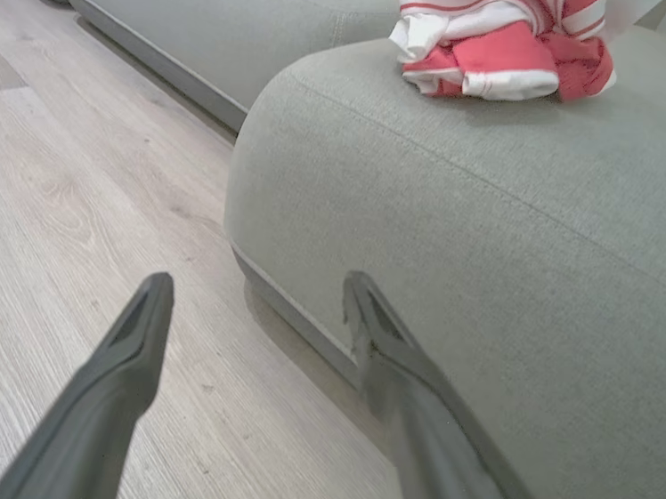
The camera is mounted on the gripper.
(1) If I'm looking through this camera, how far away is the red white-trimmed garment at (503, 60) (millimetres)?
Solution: About 371 millimetres
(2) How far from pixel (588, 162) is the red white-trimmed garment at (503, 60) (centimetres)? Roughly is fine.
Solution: About 11 centimetres
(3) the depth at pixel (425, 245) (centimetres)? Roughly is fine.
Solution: About 37 centimetres
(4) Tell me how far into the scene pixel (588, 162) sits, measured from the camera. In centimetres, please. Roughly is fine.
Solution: About 37 centimetres
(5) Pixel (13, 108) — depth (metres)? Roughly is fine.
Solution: About 0.86 metres
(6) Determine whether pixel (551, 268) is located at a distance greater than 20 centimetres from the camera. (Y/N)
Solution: Y
